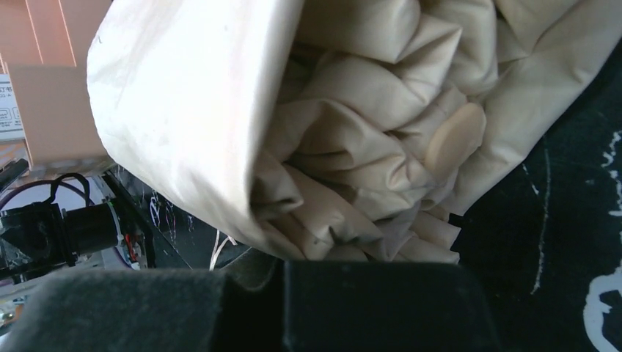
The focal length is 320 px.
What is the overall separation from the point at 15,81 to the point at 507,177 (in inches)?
13.59

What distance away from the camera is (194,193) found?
3.09 inches

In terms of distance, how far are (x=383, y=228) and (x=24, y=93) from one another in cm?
31.6

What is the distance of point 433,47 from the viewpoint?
0.071m

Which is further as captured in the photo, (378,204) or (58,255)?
(58,255)

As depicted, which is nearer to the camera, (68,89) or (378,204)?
(378,204)

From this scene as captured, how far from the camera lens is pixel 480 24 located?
0.071 meters

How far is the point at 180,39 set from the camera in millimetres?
81

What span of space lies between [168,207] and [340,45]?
0.281 meters

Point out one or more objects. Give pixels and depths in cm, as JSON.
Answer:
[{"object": "bunched tan canopy", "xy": [352, 132], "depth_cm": 7.2}]

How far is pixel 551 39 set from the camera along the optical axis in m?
0.074

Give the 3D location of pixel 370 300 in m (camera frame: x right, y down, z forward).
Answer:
(0.006, 0.012, 0.031)

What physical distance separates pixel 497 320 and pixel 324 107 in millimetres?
86

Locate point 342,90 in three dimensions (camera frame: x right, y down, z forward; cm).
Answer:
(0.7, -2.0, 7.3)

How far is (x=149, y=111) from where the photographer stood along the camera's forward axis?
0.292 feet

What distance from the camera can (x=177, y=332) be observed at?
0.029 meters

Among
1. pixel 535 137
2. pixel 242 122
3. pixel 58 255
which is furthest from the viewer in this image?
pixel 58 255

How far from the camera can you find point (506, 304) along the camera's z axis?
0.096 metres
